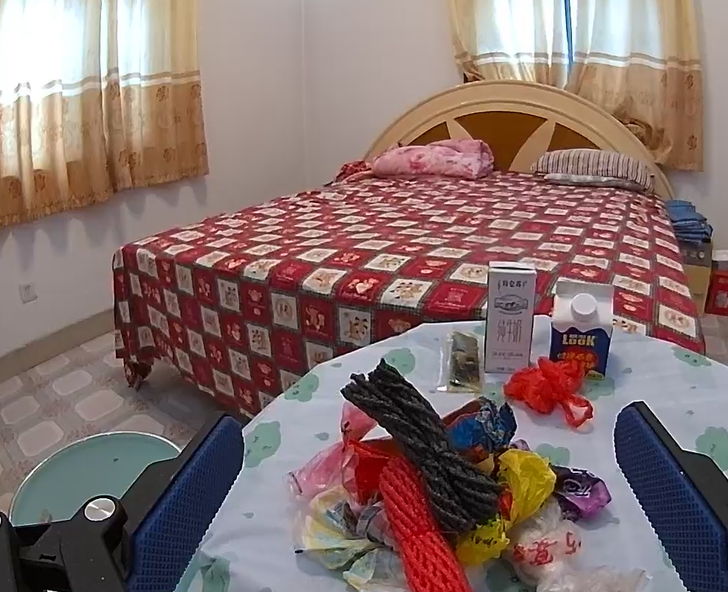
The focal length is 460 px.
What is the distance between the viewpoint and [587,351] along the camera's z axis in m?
0.486

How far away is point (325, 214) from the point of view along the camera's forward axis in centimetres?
159.1

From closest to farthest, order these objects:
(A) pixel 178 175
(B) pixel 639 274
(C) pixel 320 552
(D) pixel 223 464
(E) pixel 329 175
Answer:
(D) pixel 223 464 < (C) pixel 320 552 < (B) pixel 639 274 < (A) pixel 178 175 < (E) pixel 329 175

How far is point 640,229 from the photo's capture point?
121.8 centimetres

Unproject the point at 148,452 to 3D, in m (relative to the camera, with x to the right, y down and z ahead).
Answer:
(-0.252, 0.178, 0.465)

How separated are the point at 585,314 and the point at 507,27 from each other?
2.535 metres

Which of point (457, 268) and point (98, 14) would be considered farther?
point (98, 14)

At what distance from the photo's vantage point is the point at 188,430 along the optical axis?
1.424 meters

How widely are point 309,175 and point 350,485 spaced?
325.2 centimetres

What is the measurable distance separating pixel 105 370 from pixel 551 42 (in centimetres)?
289.3

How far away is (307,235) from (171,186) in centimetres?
156.7

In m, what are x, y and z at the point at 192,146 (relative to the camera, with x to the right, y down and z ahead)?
(-1.016, -0.847, 2.447)

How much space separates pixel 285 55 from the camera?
2.923 metres

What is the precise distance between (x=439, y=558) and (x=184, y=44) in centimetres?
276.7

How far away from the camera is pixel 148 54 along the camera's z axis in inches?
81.01

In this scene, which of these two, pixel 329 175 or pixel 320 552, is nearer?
pixel 320 552

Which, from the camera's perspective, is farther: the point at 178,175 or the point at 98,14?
the point at 178,175

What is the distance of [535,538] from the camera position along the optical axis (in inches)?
10.54

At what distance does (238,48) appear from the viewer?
102.24 inches

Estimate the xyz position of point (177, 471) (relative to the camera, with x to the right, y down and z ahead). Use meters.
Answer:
(-0.040, 0.037, 0.086)

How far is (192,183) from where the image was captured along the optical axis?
2561 mm

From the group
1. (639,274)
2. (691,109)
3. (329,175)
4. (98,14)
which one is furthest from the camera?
(329,175)

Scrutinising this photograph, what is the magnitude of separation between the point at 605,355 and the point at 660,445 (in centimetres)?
45.4
